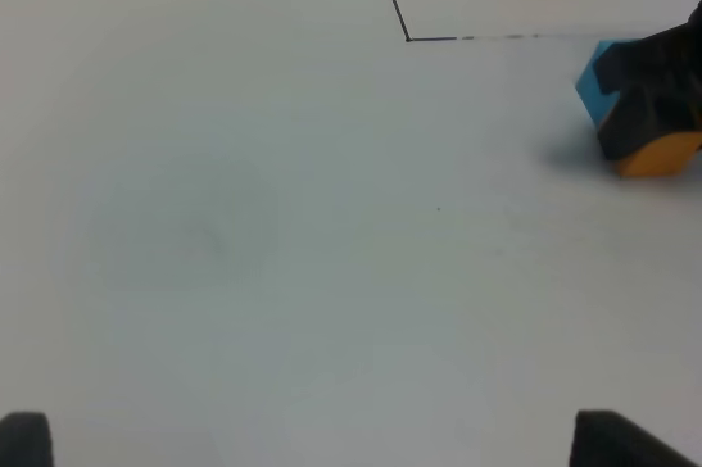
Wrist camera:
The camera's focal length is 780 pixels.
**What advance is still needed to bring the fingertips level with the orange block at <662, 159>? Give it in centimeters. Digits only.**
34.6

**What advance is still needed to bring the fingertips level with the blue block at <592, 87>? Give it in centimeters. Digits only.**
39.4

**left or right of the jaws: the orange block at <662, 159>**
right

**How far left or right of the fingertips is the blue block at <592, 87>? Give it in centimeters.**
right: 18.5

